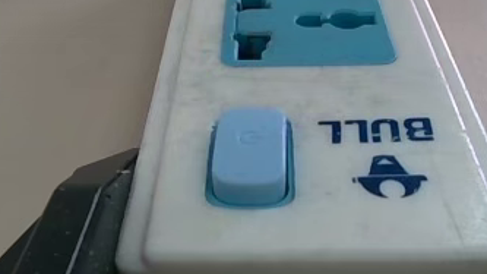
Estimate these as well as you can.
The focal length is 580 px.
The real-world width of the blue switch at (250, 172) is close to 1.1 cm.
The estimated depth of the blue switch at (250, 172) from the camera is 8.0 cm.
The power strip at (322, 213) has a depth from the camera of 7.9 cm.
